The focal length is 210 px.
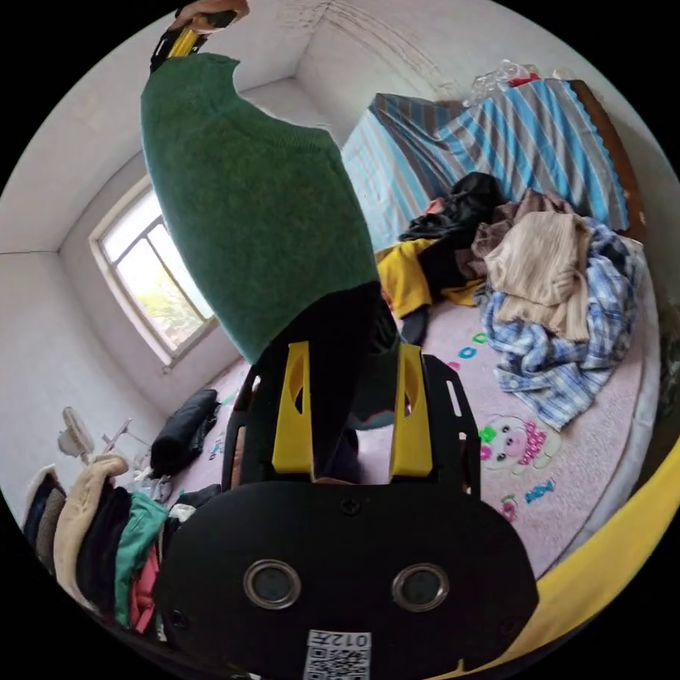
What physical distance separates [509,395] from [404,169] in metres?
1.250

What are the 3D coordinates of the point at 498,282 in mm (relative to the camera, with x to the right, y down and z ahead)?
(378, -140, 409)

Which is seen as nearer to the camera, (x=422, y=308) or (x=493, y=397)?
(x=493, y=397)

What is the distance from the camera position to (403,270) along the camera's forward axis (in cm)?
73.8

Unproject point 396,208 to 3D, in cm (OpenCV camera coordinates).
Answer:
(36.7, -86.3, 120.0)

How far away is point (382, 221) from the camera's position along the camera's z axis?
1.415 m

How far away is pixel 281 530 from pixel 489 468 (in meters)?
0.345

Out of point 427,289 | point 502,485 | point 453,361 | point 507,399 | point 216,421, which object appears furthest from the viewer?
point 216,421

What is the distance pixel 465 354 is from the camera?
1.498 ft

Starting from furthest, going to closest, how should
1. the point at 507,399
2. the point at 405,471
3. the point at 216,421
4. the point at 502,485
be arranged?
the point at 216,421 > the point at 507,399 > the point at 502,485 > the point at 405,471

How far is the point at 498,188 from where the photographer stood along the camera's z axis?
656 mm

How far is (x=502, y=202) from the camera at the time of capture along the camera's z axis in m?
0.667

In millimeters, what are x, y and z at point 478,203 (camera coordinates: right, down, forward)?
(615, -615, 701)

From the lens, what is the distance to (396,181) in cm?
104.3

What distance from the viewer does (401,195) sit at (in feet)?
3.583

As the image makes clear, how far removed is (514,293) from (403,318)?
16.97 inches

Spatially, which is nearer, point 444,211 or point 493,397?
point 493,397

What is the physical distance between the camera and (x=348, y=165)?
1.301m

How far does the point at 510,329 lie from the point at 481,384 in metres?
0.141

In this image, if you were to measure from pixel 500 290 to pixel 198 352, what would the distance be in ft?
8.049

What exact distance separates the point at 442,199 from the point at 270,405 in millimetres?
1298

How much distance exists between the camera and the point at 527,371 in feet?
0.962

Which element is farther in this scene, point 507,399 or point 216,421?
point 216,421
